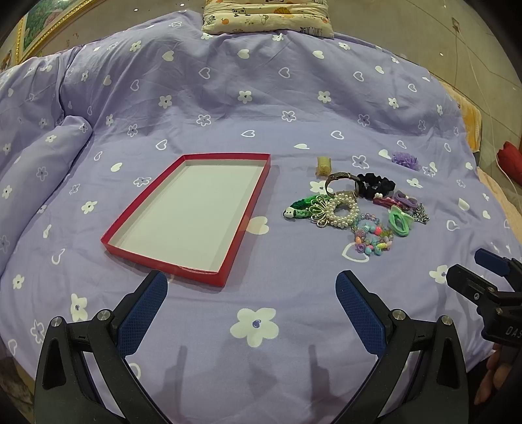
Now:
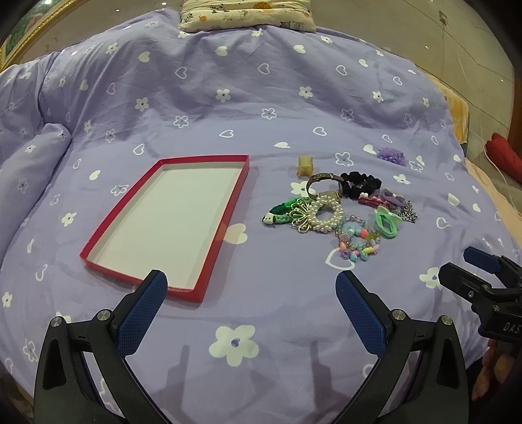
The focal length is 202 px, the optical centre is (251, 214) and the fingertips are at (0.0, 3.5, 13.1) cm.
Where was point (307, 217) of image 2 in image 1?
[326, 212]
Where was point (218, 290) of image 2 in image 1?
[240, 275]
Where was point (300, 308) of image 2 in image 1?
[318, 295]
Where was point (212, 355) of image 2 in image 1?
[233, 336]
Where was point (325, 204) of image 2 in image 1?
[342, 202]
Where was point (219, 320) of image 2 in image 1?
[241, 302]
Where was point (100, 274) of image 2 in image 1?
[120, 259]
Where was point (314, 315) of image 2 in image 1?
[332, 302]
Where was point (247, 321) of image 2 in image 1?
[268, 304]
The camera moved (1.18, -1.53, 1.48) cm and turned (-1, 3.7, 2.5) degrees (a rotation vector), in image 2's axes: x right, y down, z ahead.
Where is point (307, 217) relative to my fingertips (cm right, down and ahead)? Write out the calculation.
Same point in image 1: (326, 212)
Lens distortion: small
Corrected for the turn = (326, 212) rotated by (1, -3.7, -2.5) degrees = (311, 206)
Parallax in y = 206 - 217 = -11 px
Pixels from centre = 206 - 214 = -8 px
Depth = (focal length * move down - pixels from centre * move ahead) / parallax = (202 * (-1.53) - (-8) * 1.48) / (-11) = (-309.06 - (-11.84)) / (-11) = -297.22 / (-11) = 27.0 cm
Right of the camera ≈ 7.7 cm
Down from the camera ≈ 0.3 cm
From the fingertips = (right, down, depth) - fingertips = (7.7, 0.3, 27.0) - (0.0, 3.5, 13.1) = (7.7, -3.2, 13.9) cm
Between the fingers? no
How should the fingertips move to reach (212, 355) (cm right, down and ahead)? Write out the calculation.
Same point in image 1: (233, 336)
Lens distortion: too large to triangulate
Depth ≈ 13.8 cm
Right of the camera ≈ -3.3 cm
Down from the camera ≈ 12.0 cm
From the fingertips = (right, down, depth) - fingertips = (-3.3, 12.0, 13.8) - (0.0, 3.5, 13.1) = (-3.3, 8.5, 0.7) cm
Between the fingers? no
